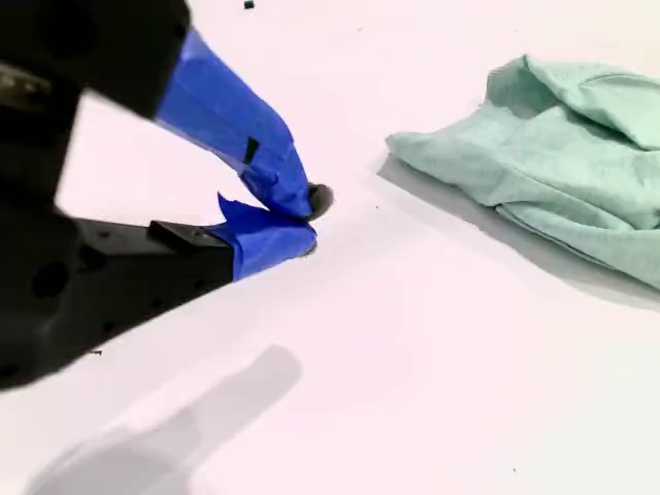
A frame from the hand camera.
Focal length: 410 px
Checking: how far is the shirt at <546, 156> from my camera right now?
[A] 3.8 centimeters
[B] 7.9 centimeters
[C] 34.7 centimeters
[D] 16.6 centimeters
[D]
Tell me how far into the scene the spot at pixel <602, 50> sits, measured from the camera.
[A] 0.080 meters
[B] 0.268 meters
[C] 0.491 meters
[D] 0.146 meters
[B]
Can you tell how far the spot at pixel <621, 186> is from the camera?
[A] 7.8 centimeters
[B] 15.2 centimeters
[B]
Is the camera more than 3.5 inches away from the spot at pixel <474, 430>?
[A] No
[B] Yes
[B]
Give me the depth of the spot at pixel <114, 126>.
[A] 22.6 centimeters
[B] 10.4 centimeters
[A]
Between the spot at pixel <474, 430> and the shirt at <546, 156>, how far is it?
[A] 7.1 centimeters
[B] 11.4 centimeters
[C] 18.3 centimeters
[B]
